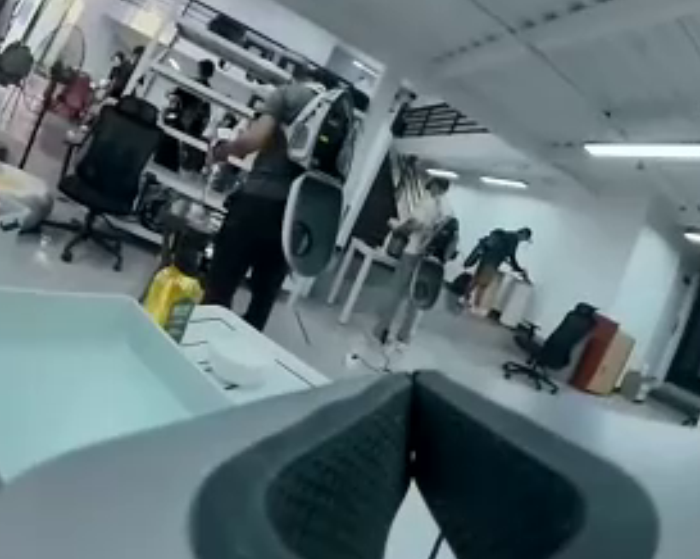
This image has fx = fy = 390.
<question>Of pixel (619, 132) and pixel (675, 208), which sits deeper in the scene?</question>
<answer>Pixel (675, 208).</answer>
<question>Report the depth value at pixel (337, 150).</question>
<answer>Around 1.54 m.</answer>
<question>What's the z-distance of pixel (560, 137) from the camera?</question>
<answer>Around 3.95 m.</answer>
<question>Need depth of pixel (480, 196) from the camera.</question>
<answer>Around 5.29 m.</answer>
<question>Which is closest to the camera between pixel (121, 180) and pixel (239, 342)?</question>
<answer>Pixel (239, 342).</answer>
